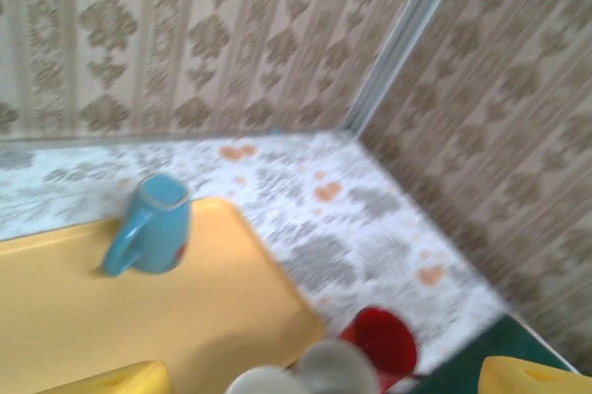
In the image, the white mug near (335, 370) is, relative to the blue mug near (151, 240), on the right.
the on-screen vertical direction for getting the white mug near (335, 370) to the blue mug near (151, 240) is up
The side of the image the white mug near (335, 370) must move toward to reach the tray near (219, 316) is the left.
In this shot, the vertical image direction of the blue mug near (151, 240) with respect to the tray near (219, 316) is up.
